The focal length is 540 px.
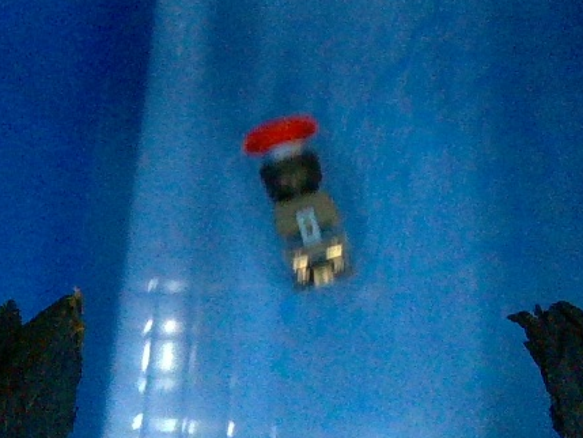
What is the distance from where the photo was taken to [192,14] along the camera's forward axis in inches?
13.16

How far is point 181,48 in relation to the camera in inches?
12.94

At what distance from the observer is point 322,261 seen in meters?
0.264

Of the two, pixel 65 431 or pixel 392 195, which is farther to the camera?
pixel 392 195

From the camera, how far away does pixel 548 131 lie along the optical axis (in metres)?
0.293

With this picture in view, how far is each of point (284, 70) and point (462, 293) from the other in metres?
0.160

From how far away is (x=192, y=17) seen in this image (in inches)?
13.15

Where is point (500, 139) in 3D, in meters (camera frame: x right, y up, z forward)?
(0.113, 0.043, 0.295)

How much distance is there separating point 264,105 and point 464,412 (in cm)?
19.1

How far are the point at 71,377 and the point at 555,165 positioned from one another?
0.268 meters

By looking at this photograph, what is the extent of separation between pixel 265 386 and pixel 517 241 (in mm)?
145

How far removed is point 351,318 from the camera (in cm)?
27.2

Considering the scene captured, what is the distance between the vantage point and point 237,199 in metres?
0.297

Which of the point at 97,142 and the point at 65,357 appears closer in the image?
the point at 65,357

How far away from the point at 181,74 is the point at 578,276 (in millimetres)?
244

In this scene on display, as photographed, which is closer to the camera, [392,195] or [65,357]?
[65,357]

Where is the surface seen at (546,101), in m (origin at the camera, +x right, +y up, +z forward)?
(0.140, 0.065, 0.298)

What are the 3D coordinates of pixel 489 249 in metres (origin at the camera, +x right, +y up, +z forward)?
(0.100, -0.015, 0.278)

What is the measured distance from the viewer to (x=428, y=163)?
0.965 feet

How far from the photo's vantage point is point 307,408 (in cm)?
26.2

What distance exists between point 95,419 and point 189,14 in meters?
0.241
